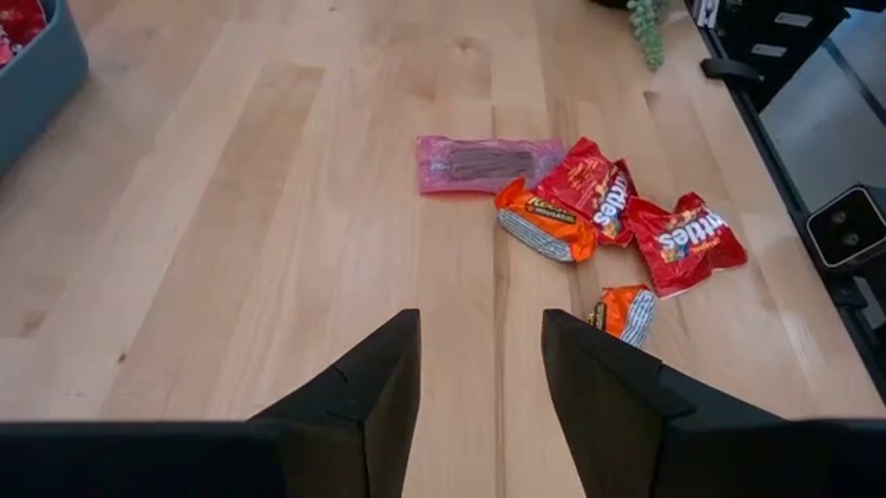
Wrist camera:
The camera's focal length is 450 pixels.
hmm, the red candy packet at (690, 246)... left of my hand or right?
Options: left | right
right
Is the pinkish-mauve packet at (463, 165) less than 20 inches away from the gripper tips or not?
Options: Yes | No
Yes
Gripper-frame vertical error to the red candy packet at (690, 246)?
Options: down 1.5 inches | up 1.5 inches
down 1.5 inches
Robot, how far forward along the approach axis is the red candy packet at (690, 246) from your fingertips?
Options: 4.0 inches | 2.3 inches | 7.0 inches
7.0 inches
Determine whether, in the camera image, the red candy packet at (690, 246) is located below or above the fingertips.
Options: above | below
above
